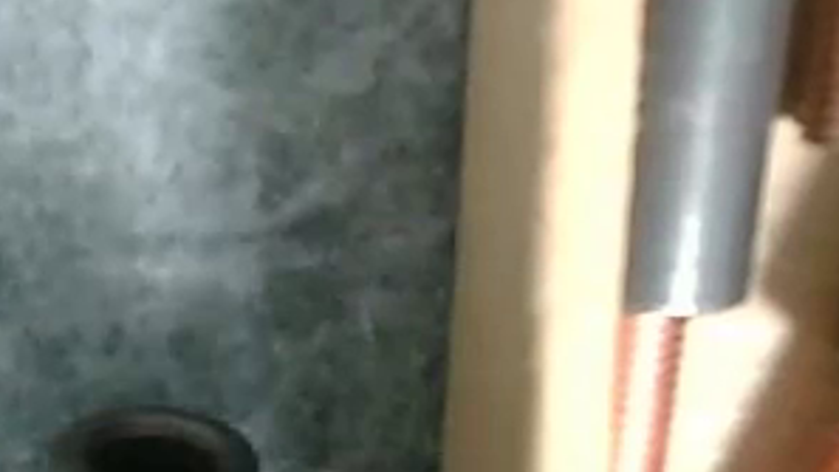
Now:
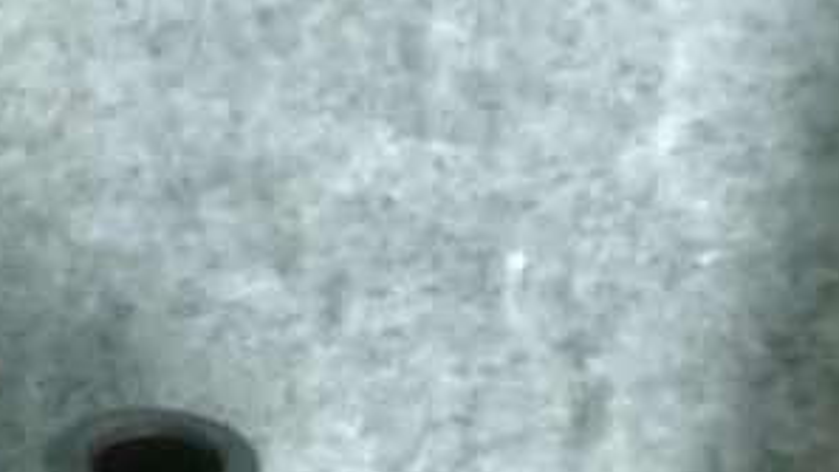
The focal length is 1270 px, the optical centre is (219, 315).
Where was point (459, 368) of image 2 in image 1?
out of view
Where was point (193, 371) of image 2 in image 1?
out of view
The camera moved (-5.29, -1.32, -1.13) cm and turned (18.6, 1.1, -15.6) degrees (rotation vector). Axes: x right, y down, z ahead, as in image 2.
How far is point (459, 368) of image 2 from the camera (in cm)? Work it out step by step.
Match in image 1: out of view, so can't triangulate
Estimated depth: about 14.3 cm
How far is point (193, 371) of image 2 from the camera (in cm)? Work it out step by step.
Match in image 1: out of view, so can't triangulate
Estimated depth: about 14.4 cm
